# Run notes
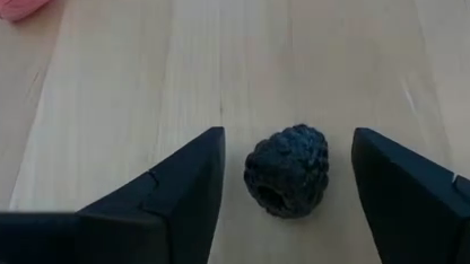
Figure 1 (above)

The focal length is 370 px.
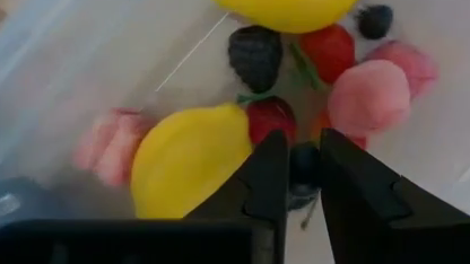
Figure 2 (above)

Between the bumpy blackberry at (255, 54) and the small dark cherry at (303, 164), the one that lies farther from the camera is the bumpy blackberry.
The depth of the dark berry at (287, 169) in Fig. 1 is 10 centimetres.
